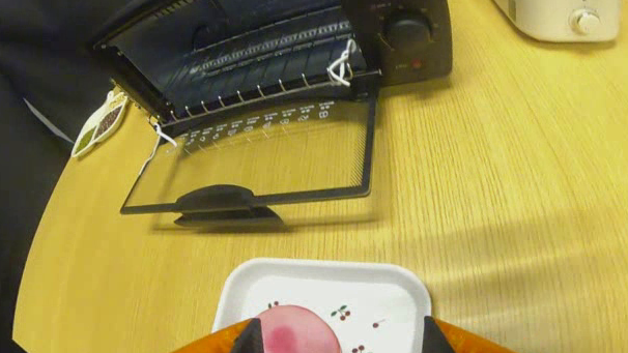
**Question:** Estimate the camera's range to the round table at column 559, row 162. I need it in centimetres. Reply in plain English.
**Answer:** The distance from the camera to the round table at column 559, row 162 is 20.2 cm.

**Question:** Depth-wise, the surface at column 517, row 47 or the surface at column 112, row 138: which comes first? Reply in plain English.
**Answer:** Of the surface at column 112, row 138 and the surface at column 517, row 47, the one nearer the lens is the surface at column 517, row 47.

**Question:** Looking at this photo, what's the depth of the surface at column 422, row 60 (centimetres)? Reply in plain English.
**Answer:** Along the camera's viewing axis, the surface at column 422, row 60 is 25.8 cm out.

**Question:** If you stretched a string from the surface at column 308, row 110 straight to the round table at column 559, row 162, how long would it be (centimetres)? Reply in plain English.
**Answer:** A string stretched from the surface at column 308, row 110 to the round table at column 559, row 162 would measure 21.8 cm.

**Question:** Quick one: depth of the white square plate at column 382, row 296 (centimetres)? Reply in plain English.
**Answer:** In camera coordinates, the white square plate at column 382, row 296 has a depth of 19.8 cm.

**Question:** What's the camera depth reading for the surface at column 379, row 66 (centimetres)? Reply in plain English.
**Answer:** Seen from the camera, the surface at column 379, row 66 lies at a depth of 27.5 cm.

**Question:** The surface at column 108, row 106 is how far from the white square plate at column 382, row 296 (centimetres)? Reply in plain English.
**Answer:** The segment joining the white square plate at column 382, row 296 and the surface at column 108, row 106 has a length of 66.3 cm.

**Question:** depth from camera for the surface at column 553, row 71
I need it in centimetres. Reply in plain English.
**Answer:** The photo places the surface at column 553, row 71 at a depth of 24.4 cm.

